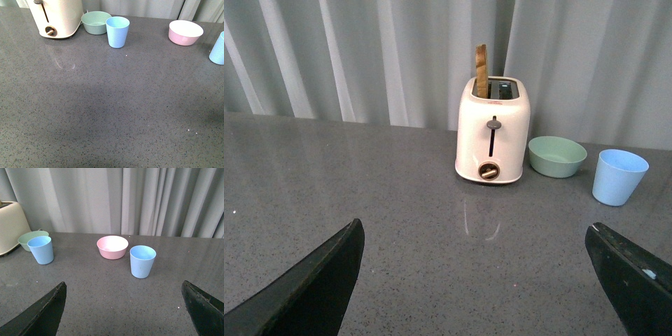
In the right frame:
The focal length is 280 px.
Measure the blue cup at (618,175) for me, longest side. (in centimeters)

10.6 centimeters

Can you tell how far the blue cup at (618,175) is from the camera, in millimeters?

465 millimeters

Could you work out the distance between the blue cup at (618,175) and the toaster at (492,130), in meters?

0.224 meters

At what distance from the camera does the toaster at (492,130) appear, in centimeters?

47.0 centimeters

